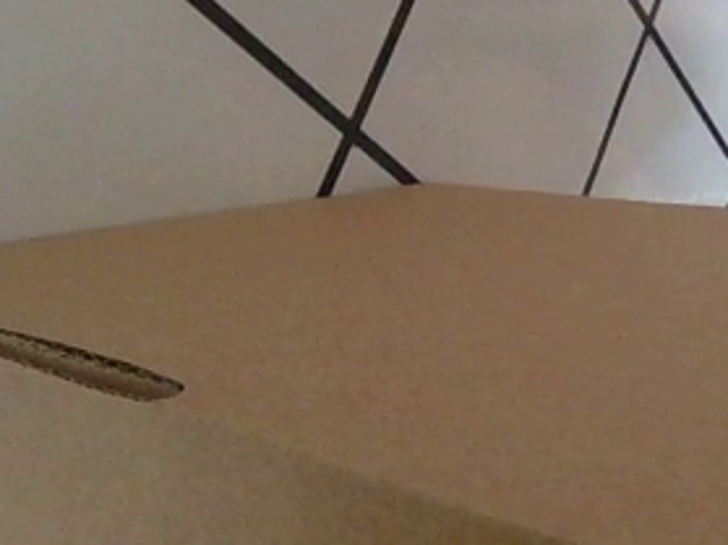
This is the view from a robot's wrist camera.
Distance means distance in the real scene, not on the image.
Input: What is the distance between the point at (113, 322) and the point at (113, 92), measured point to point? No need to be exact.
Output: 0.08 m
Input: Between the point at (113, 92) and the point at (658, 361), what's closest to the camera?
Output: the point at (658, 361)
Input: If I'm looking through this camera, how far away is the point at (100, 61)? No need to be exact.
Output: 0.20 m
Input: Distance from camera to the point at (324, 353): does it exceed 0.05 m? True or false?
Output: true
Input: Depth estimate for the point at (113, 322), please. No need to be exact.
Output: 0.13 m
Input: How far does the point at (656, 288) lie from the point of view of this shot? No need to be exact.
Output: 0.14 m
